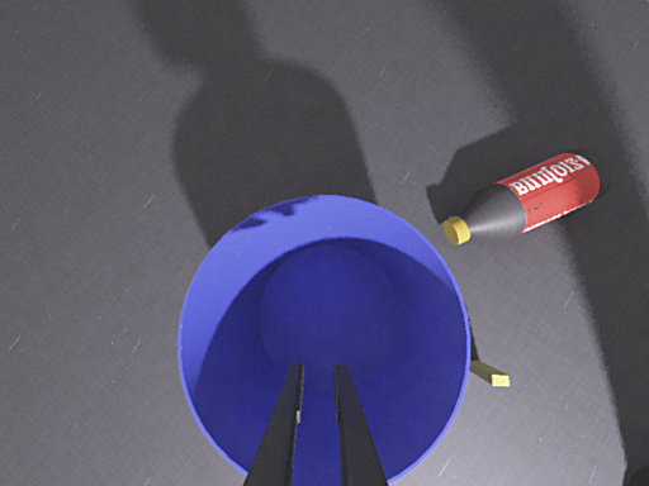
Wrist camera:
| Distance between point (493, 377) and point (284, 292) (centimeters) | 23.5 |
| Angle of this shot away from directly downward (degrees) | 9 |
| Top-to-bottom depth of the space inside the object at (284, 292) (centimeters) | 15.8 |
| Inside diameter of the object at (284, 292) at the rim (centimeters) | 19.1 |
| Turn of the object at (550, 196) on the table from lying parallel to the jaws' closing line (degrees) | 25 |
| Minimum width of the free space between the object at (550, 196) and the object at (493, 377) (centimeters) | 13.1 |
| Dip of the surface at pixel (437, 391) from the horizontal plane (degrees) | 89 |
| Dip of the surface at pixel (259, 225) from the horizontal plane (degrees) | 90 |
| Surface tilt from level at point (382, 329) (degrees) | 0 |
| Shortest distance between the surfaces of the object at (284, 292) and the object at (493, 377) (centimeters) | 7.3 |
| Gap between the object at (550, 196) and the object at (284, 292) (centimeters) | 7.3 |
